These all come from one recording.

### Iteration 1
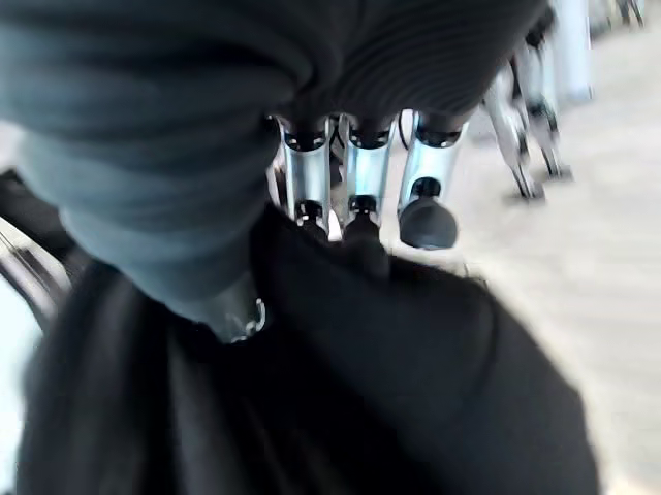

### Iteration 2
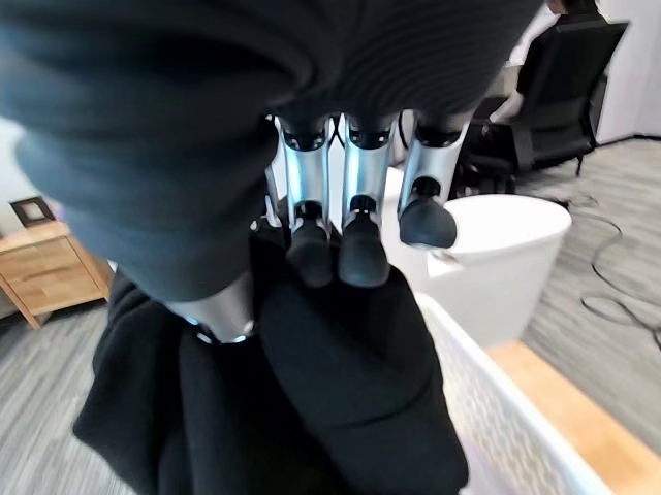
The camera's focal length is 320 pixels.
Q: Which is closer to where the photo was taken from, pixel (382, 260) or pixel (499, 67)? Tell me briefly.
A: The nearer one is pixel (499, 67).
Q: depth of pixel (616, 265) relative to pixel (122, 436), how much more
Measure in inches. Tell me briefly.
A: Pixel (616, 265) is 42.0 inches farther back.
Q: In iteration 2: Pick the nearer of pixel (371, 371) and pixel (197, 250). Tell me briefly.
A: Pixel (197, 250) is nearer.
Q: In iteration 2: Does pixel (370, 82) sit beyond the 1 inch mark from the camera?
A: yep
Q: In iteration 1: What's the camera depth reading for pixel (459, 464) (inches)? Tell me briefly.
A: About 3.4 inches from the camera.
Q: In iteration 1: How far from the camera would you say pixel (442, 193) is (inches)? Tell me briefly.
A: Estimated at 5.2 inches.
